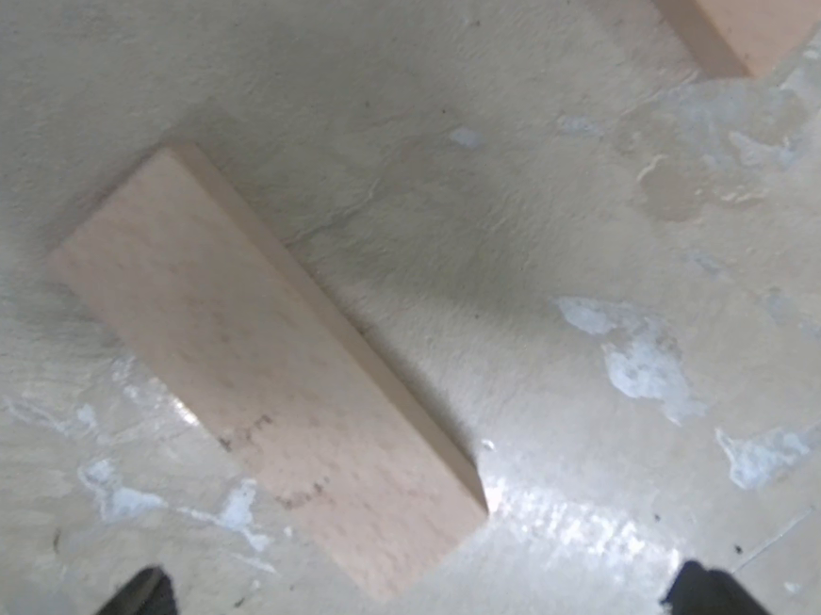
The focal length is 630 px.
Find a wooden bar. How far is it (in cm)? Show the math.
Position in the image: (171, 262)
Edge pixels: (111, 195), (450, 549)
Apparent span = √((450 − 111)² + (549 − 195)²) = 490 px
True span ≈ 8.8 cm
Depth = focal length × true span ÷ apparent span = 630 × 8.8 ÷ 490 = 11.3 cm
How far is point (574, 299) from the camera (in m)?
0.13
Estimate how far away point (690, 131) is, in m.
0.13
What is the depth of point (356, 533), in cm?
12.4
